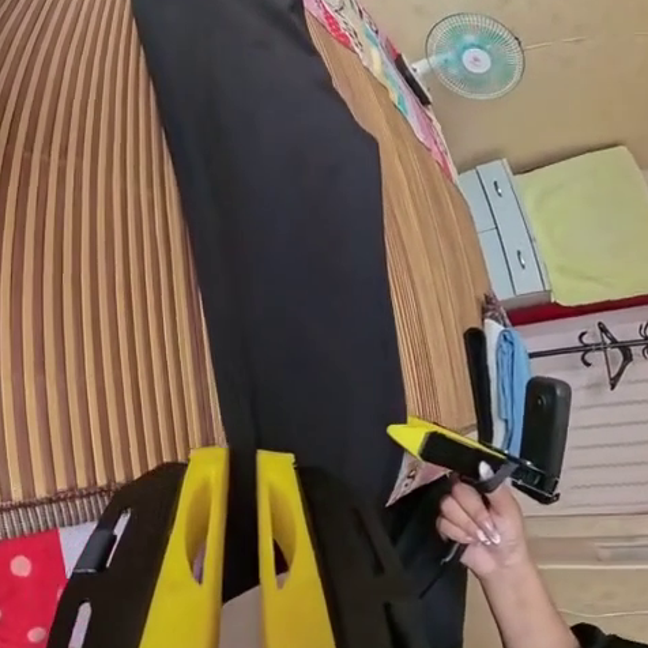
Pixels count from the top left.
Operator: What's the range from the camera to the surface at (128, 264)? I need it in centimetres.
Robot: 18.5
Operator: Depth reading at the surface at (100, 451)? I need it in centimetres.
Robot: 13.7
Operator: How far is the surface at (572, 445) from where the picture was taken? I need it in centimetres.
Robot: 245.5
